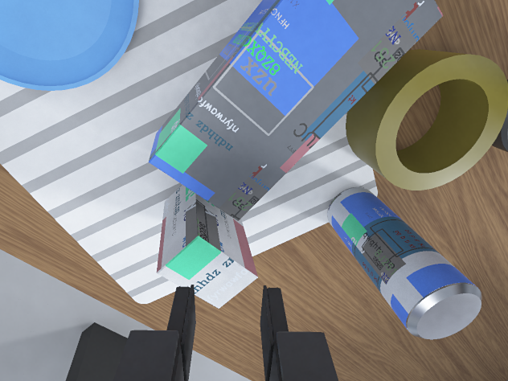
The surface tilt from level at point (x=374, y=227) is 90°.
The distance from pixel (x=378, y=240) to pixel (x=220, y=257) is 5 inches.
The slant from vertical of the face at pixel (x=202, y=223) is 0°.
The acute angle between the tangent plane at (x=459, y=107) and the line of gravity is 0°.
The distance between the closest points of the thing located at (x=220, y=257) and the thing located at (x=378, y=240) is 4 inches.
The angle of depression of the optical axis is 57°.
